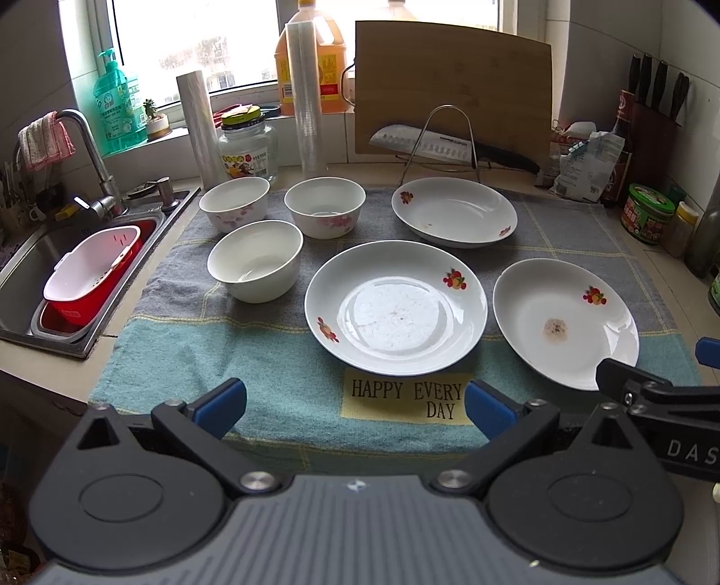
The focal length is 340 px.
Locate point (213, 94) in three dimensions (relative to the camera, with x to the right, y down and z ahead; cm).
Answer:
(-34.5, -49.8, 63.9)

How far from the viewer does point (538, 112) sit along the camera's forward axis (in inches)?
18.22

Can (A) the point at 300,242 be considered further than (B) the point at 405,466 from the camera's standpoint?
Yes

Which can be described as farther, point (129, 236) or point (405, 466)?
point (129, 236)

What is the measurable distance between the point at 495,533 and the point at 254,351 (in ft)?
1.010

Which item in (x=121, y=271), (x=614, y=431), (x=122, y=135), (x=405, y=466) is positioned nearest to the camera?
(x=614, y=431)

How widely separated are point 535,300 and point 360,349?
0.210 m

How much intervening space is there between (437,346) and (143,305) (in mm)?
362

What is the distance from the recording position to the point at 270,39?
569mm

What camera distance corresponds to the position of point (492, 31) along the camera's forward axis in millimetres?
402

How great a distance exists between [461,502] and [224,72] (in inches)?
35.00

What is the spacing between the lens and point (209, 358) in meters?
0.318

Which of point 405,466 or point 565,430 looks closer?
point 565,430

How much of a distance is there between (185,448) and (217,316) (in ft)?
1.008

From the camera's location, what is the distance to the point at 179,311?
37.2 cm

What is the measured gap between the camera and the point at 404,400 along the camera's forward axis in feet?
0.939

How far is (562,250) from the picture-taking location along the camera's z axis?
1.393 feet

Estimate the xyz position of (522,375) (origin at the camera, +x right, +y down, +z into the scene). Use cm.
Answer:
(16.1, 7.1, 29.3)

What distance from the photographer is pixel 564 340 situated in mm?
310

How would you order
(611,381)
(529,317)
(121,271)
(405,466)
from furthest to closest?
(121,271), (529,317), (405,466), (611,381)

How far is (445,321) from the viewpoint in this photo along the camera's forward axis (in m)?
0.340

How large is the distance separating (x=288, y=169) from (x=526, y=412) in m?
0.660

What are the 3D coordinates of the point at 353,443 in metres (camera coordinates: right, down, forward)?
(-0.003, 0.116, 0.259)
